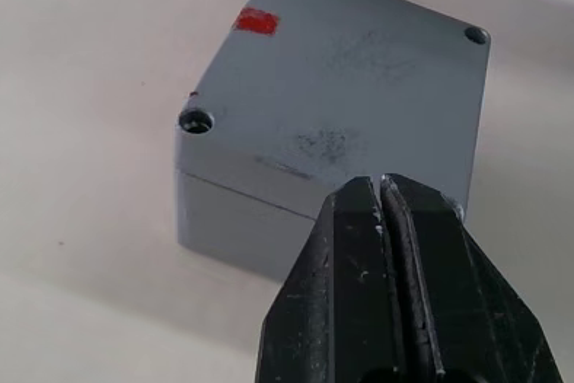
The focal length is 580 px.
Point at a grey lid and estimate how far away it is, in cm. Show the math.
Pixel: (338, 77)
Edge pixels: (214, 59), (473, 148)
Size in pixels = √((473 - 214)² + (148 - 59)²) = 274 px
Real size ≈ 7.3 cm
Distance = focal length · real size / size in pixels = 580 · 7.3 / 274 = 15.5 cm
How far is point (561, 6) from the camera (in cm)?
30.8
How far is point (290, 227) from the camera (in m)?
0.154
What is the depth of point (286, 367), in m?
0.061
